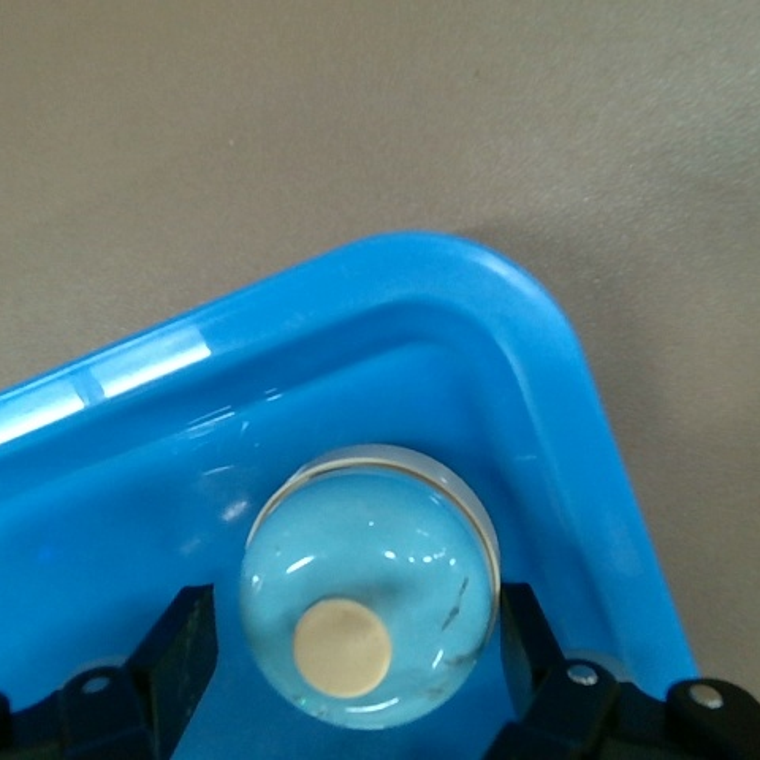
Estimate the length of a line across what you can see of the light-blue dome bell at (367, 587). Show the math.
Real size ~ 5.4 cm
Endpoints: (241, 587), (499, 587)
Size in the image = 499 - 241 = 258 px
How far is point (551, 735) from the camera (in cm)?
8.8
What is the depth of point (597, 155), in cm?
14.6
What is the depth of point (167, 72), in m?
0.159
